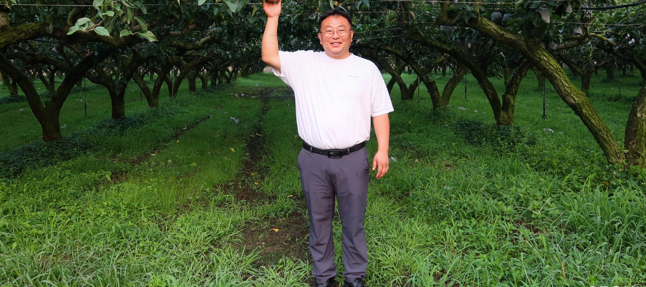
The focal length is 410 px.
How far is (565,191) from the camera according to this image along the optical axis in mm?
4053

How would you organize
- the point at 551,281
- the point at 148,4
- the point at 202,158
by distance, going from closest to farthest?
1. the point at 551,281
2. the point at 148,4
3. the point at 202,158

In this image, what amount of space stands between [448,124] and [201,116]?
7.09 metres

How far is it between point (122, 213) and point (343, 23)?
283cm

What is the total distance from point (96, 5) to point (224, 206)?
8.63 feet

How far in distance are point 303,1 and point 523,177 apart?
3.48 metres

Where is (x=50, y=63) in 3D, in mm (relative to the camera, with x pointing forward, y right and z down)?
(8456, -5566, -1641)

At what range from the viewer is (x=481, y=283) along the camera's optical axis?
8.90 ft

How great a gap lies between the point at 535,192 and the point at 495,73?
544cm

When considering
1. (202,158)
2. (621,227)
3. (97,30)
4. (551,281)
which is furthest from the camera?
(202,158)

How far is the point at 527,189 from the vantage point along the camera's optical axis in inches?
157

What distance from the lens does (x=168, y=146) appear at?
7.48 metres

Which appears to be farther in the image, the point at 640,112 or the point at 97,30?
the point at 640,112

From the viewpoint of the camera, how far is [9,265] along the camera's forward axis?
2852 millimetres

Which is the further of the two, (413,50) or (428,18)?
(413,50)

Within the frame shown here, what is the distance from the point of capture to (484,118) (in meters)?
9.90

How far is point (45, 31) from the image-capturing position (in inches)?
180

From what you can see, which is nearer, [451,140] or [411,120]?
[451,140]

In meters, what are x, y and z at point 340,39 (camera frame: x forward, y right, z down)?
(2.38, 0.10, -0.61)

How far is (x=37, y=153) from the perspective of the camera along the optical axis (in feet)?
20.5

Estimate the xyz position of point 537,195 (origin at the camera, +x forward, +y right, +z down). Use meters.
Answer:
(3.80, 2.03, 0.49)

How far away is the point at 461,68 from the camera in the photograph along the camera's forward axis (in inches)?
405

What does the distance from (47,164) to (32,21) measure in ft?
8.92
